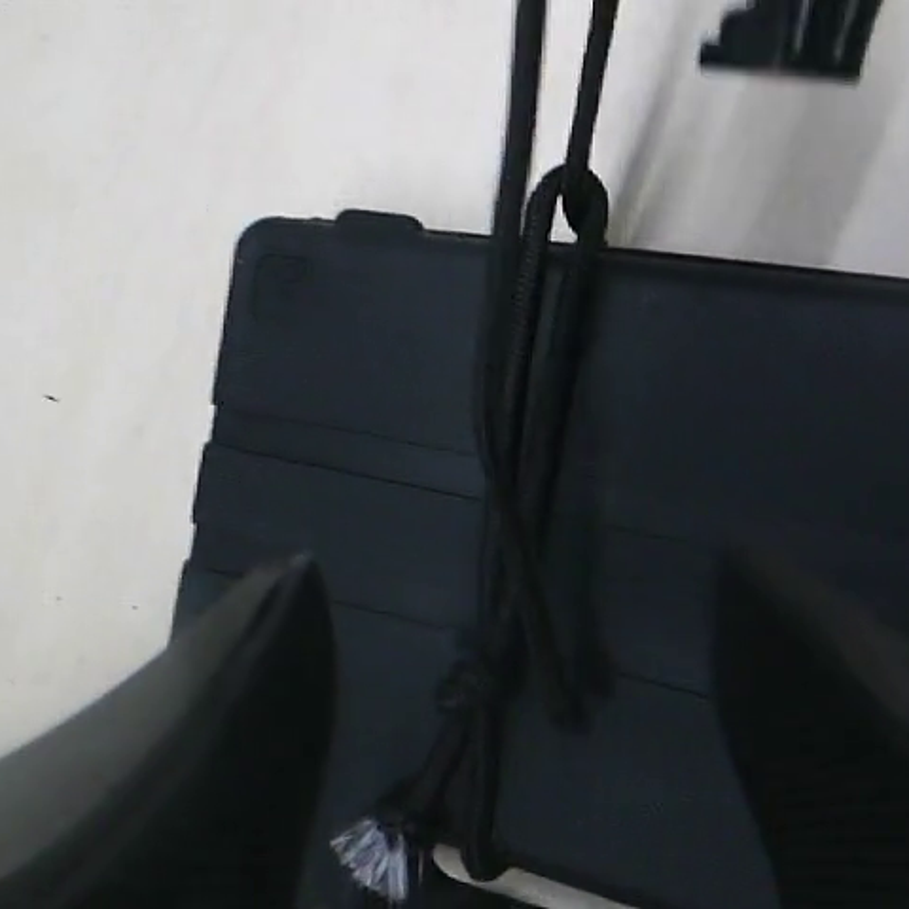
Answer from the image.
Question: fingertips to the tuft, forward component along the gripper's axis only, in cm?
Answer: About 9.4 centimeters

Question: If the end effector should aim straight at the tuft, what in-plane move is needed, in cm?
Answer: 3.8 centimeters left and 12.7 centimeters down

